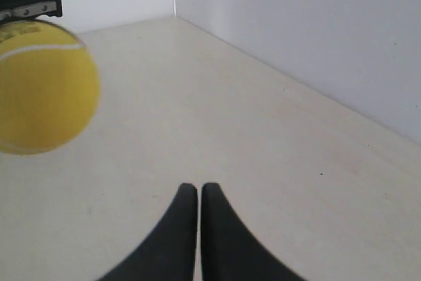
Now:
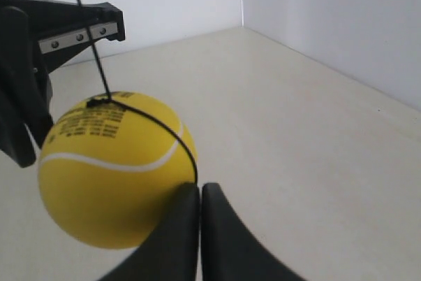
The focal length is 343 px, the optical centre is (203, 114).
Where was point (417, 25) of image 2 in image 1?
[312, 18]
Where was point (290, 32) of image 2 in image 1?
[217, 22]
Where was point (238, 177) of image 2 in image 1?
[164, 146]
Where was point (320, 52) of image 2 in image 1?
[242, 40]
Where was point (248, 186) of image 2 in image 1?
[173, 153]
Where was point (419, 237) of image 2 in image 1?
[302, 183]
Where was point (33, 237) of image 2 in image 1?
out of view
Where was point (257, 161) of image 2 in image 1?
[181, 133]
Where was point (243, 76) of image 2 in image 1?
[173, 61]
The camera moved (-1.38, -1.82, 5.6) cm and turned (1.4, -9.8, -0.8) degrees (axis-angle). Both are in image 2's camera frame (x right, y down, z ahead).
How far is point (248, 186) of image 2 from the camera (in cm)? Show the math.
Same point in image 1: (173, 153)
Lens distortion: small
Without the rotation = (173, 153) rotated by (-1.4, 9.8, 0.8) degrees = (231, 162)
Disparity in y = 162 - 186 = -24 px
Pixels from centre = 162 - 114 = 48 px
Depth = (focal length × move down - pixels from centre × move ahead) / disparity = (343 × (-1.82) - 48 × 5.6) / (-24) = (-624.26 - 268.8) / (-24) = -893.06 / (-24) = 37.2 cm
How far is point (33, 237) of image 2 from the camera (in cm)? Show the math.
Same point in image 1: out of view, so can't triangulate
Depth by eye ≈ 33.7 cm
